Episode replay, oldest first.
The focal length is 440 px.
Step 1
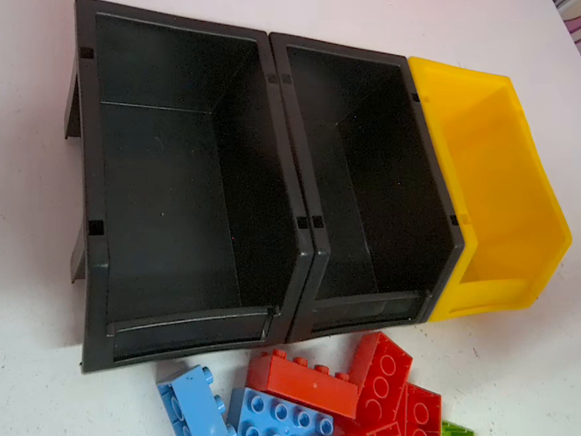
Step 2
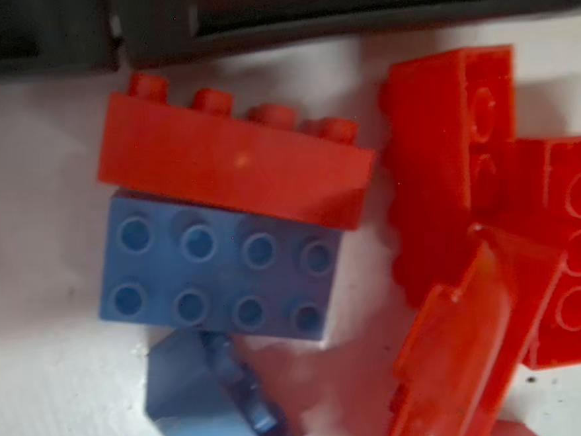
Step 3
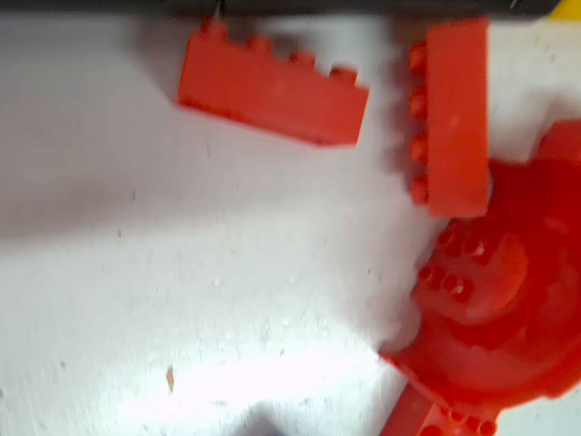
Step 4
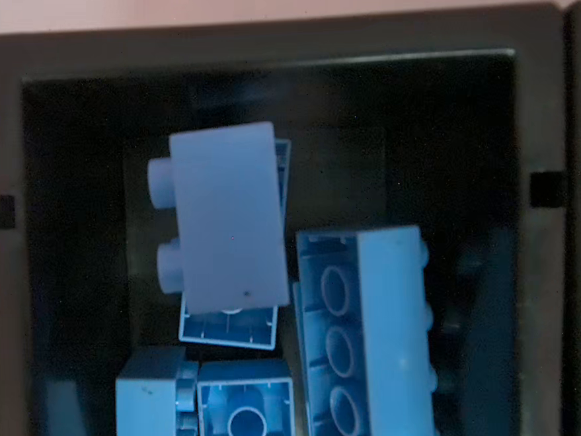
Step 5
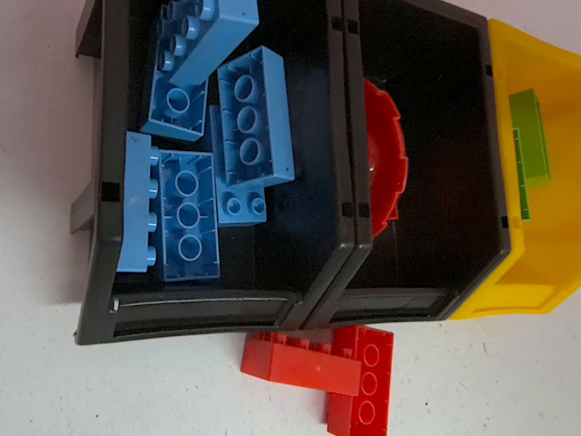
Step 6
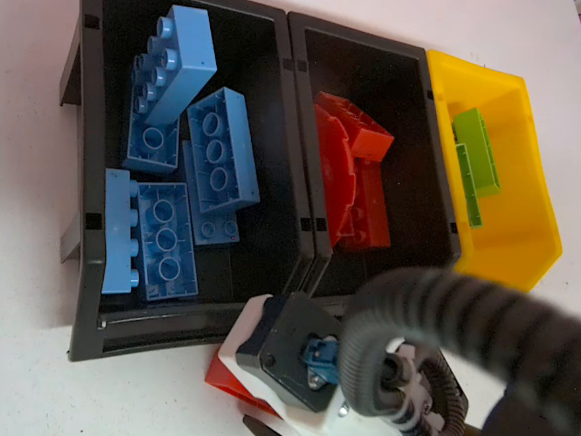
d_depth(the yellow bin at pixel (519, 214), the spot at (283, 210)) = 16.1 cm
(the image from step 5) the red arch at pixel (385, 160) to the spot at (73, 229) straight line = 17.7 cm
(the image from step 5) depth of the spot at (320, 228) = 22.7 cm
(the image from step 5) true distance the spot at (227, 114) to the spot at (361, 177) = 7.8 cm
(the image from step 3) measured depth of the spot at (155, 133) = 16.3 cm
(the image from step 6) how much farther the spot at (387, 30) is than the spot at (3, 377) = 24.6 cm
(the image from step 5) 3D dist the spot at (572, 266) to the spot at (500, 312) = 7.3 cm
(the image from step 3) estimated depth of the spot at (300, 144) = 18.3 cm
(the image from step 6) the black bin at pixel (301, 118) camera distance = 26.0 cm
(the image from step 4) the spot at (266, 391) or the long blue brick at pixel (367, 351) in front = the long blue brick at pixel (367, 351)
